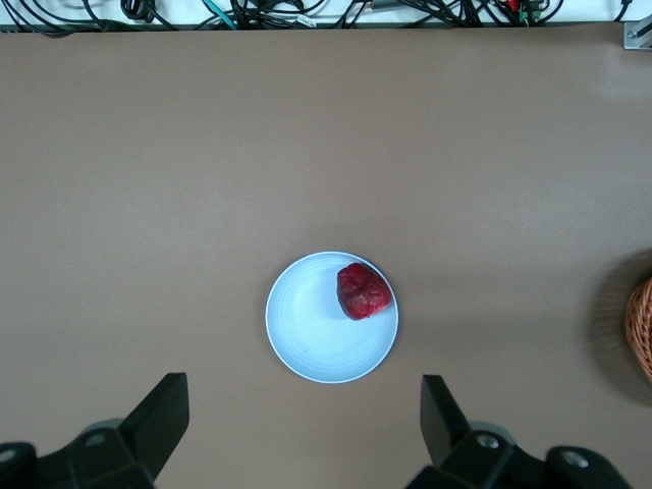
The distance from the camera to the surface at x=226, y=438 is 24.6in.
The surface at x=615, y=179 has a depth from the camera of 24.1in.
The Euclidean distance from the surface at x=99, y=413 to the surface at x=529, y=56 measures 34.8in.
